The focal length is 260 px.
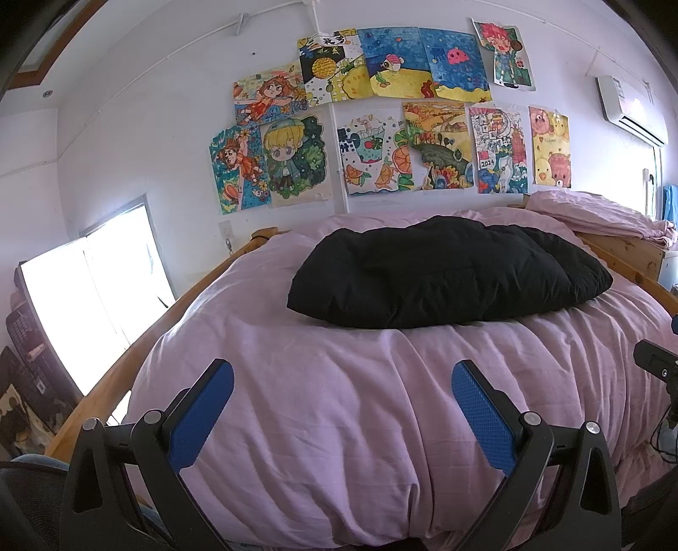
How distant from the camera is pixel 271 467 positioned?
19.3 centimetres

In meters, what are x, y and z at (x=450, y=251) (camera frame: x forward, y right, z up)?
(0.323, 0.149, 0.046)

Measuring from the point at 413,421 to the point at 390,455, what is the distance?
40mm

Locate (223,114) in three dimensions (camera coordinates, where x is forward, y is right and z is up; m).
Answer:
(0.827, -0.481, 0.712)

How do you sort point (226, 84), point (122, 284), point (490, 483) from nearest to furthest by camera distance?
point (490, 483)
point (226, 84)
point (122, 284)

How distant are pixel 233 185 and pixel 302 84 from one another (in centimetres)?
50.4

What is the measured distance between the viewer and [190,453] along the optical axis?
0.216ft

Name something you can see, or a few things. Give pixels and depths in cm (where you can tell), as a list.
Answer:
- bright window [93, 288]
- pink cover [339, 403]: 23.5 cm
- black padded garment [449, 276]: 30.0 cm

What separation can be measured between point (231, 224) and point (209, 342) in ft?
2.884

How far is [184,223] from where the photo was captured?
3.493 ft

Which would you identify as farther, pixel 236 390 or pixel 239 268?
pixel 239 268

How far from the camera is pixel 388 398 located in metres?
0.233

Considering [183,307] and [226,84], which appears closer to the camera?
[183,307]

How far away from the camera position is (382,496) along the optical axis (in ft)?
0.600

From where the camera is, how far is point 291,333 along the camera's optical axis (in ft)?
1.017

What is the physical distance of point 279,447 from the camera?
0.204 meters

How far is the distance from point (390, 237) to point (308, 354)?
24.2 centimetres

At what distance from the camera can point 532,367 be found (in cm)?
22.5
